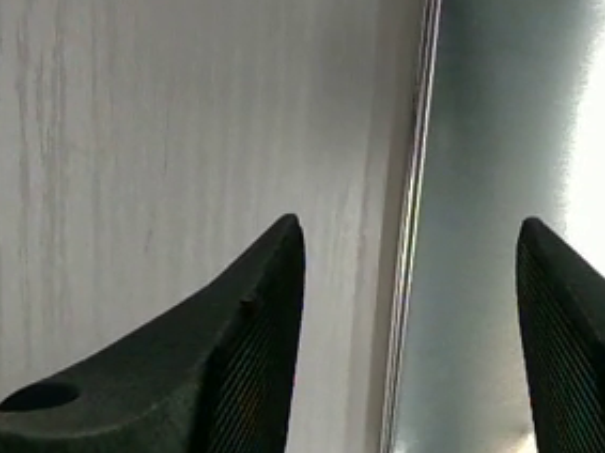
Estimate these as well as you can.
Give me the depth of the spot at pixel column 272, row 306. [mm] 109
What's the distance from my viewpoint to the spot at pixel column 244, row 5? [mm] 167
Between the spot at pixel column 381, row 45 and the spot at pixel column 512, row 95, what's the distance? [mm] 31
